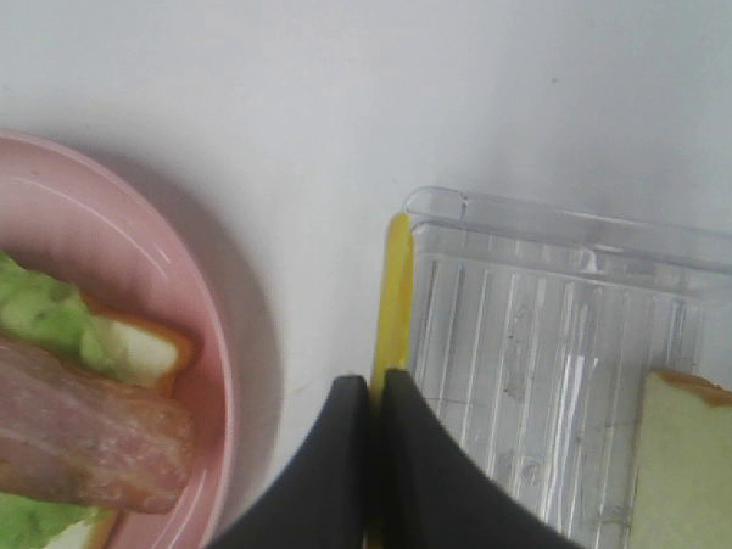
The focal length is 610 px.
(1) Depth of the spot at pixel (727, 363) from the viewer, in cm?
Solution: 24.8 cm.
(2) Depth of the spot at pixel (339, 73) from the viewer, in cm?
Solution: 25.5 cm.
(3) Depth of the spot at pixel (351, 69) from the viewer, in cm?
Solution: 25.4 cm.
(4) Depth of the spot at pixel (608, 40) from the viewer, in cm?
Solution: 25.2 cm.
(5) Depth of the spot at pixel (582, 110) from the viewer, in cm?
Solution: 25.2 cm.
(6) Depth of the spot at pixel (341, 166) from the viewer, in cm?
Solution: 25.4 cm.
